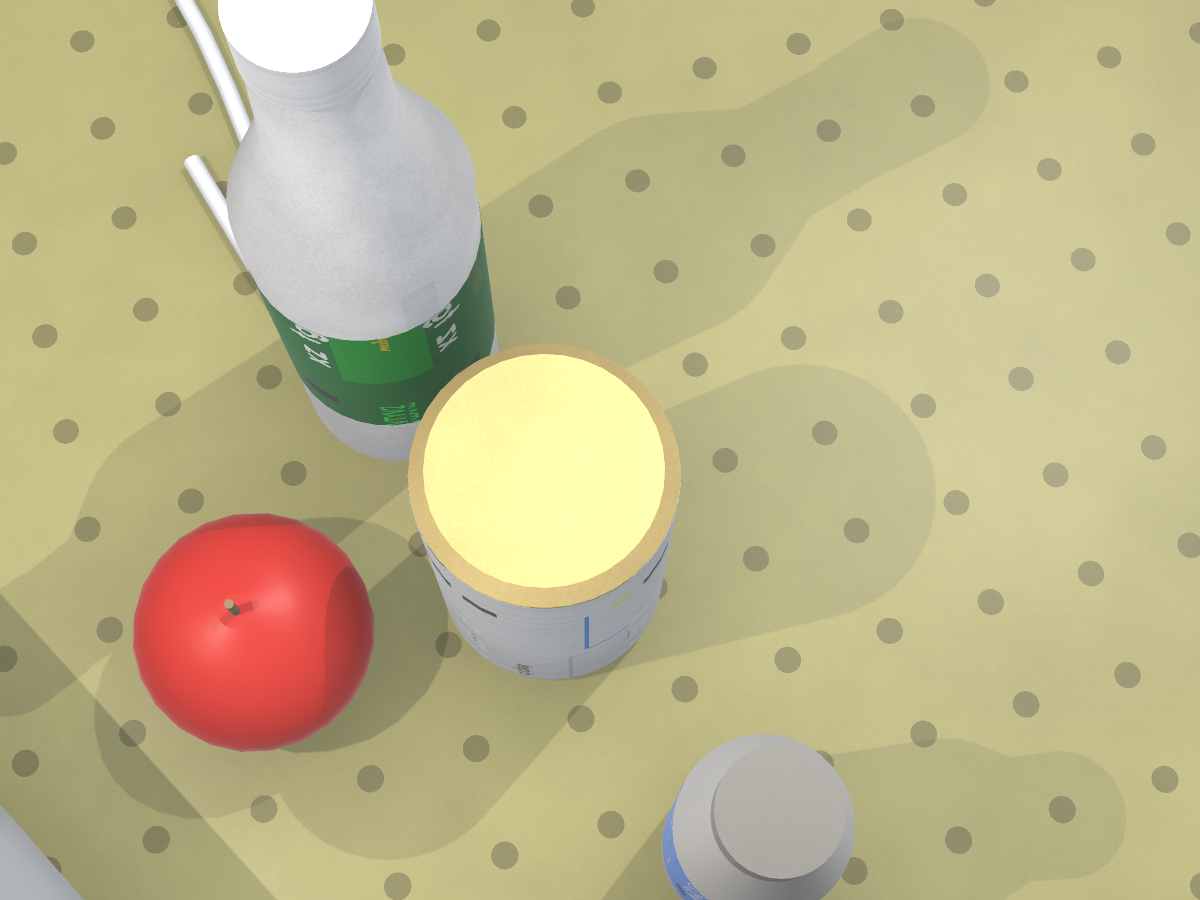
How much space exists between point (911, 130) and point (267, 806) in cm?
29.1

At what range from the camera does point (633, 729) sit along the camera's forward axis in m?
0.567

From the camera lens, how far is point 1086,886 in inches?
21.90

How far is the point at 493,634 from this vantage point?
0.511 metres

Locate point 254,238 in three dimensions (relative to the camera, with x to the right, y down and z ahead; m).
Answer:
(-0.080, -0.049, 0.449)

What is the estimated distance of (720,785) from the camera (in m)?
0.439

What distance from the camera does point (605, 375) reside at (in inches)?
18.44

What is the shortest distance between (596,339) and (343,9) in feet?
0.777

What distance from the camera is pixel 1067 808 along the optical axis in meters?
0.562

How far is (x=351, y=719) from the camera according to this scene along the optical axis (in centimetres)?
56.7

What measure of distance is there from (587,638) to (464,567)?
0.063 m

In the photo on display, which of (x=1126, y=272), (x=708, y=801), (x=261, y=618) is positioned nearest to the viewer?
(x=708, y=801)

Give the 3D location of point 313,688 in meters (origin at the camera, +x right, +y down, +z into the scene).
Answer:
(-0.077, 0.064, 0.520)

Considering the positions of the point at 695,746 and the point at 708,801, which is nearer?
the point at 708,801

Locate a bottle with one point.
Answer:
[355,219]

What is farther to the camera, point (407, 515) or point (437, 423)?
point (407, 515)

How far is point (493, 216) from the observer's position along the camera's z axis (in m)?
0.610
